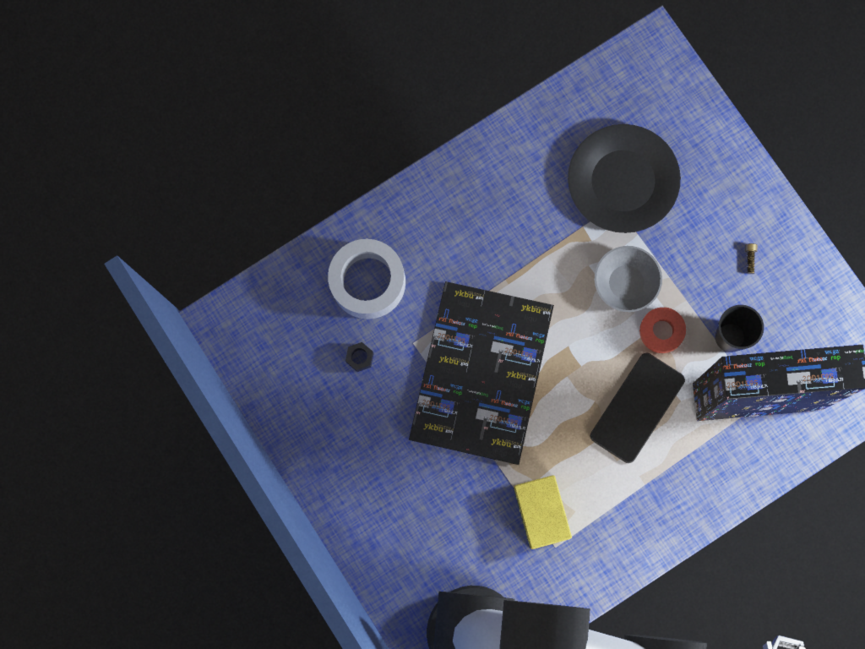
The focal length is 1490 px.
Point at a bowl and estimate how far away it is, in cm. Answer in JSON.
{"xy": [628, 279], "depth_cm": 228.5}
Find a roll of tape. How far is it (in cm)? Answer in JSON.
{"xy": [355, 255], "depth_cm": 227.0}
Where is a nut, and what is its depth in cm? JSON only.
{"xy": [356, 348], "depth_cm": 226.6}
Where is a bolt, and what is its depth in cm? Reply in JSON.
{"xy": [751, 257], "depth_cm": 227.5}
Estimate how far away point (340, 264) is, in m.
2.259
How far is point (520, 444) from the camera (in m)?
2.242
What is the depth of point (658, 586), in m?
2.906
